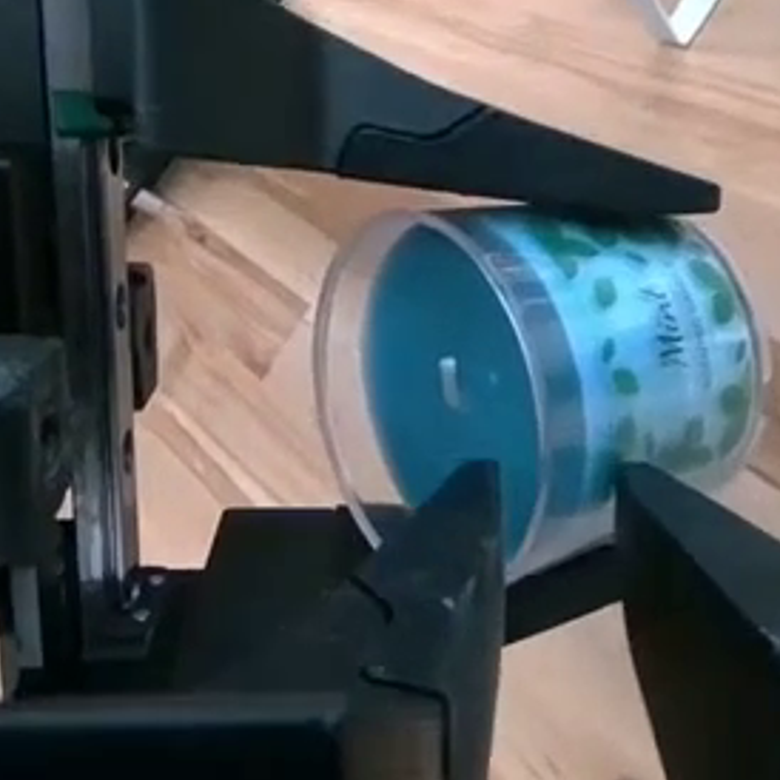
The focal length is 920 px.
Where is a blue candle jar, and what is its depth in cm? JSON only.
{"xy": [539, 345], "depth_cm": 10.7}
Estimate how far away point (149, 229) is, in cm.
55.3
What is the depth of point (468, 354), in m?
0.115
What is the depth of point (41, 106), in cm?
10.3
